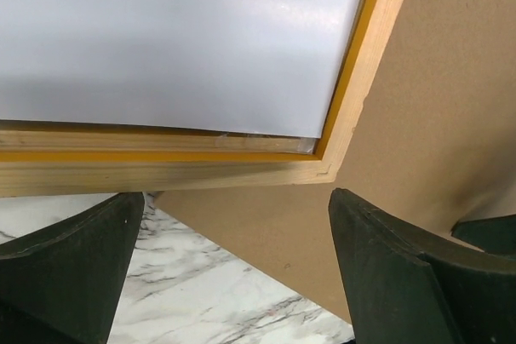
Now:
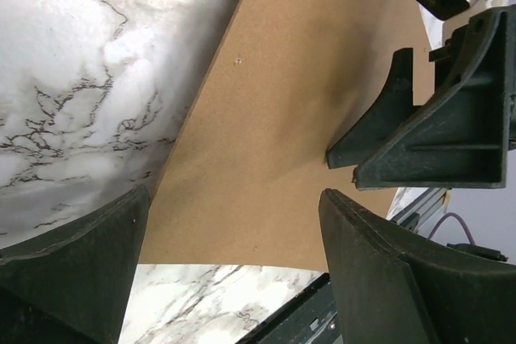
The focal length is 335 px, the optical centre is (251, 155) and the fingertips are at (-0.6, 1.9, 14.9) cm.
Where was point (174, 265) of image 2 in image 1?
[224, 310]
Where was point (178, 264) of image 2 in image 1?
[228, 310]
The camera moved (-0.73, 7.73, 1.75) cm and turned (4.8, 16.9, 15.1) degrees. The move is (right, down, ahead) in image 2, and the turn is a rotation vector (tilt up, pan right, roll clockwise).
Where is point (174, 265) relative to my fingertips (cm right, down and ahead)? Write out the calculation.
Match in image 1: (224, 310)
Lens distortion: small
Without the rotation = (224, 310) rotated by (-4.8, -16.9, -15.1) degrees = (168, 370)
Shift in y = 370 - 265 = 105 px
Pixels from centre = 370 - 155 = 215 px
Depth = (focal length * move down - pixels from centre * move ahead) / shift = (335 * 7.73 - 215 * 1.75) / 105 = (2589.55 - 376.25) / 105 = 2213.3 / 105 = 21.1 cm
Right of the camera = (x - centre x) * depth / focal length = (174 - 251) * 21.1 / 335 = -4.8 cm
Down from the camera = (y - centre y) * depth / focal length = (265 - 155) * 21.1 / 335 = 6.9 cm
Offset = (right, down, depth) - fingertips = (-4.8, 6.9, 21.1) - (-0.6, 1.9, 14.9) = (-4.2, 5.0, 6.2) cm
Between the fingers? no
